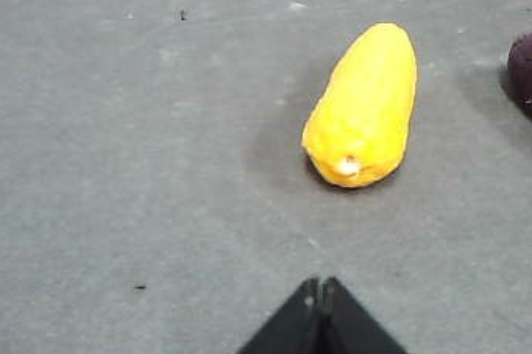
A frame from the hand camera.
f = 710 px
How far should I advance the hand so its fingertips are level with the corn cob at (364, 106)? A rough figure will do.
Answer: About 0.18 m
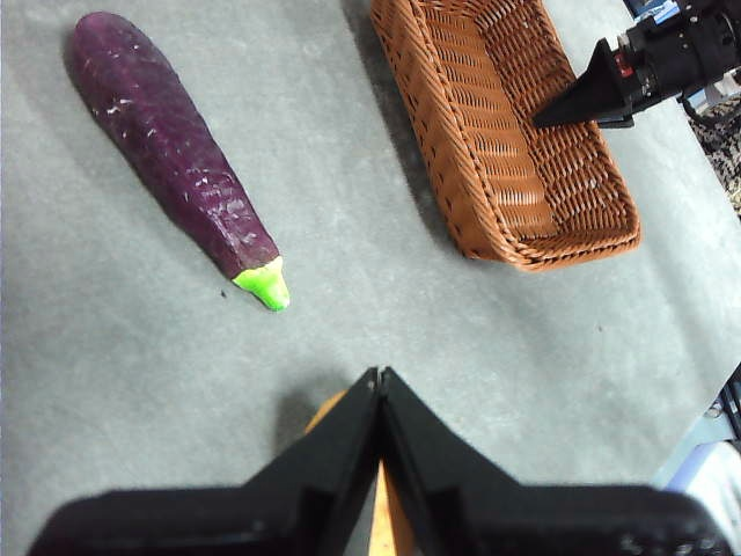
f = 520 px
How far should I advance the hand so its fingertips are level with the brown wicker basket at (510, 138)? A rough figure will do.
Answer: About 0.38 m
